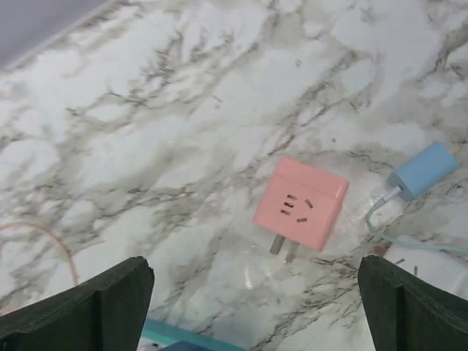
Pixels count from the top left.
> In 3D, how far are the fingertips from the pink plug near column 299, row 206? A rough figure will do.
14 cm
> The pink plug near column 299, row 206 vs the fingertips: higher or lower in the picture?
higher
